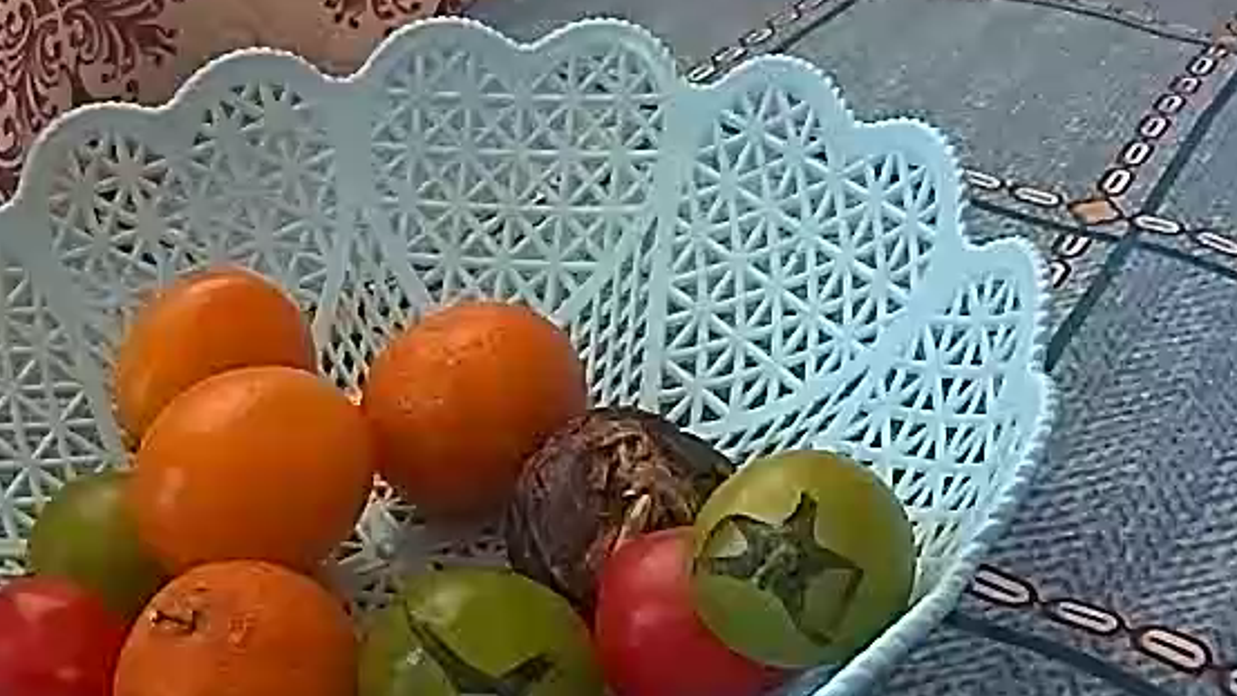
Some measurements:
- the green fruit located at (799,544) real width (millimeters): 26
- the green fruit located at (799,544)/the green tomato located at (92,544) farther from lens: green tomato
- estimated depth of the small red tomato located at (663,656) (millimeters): 183
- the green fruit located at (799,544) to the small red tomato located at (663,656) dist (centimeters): 3
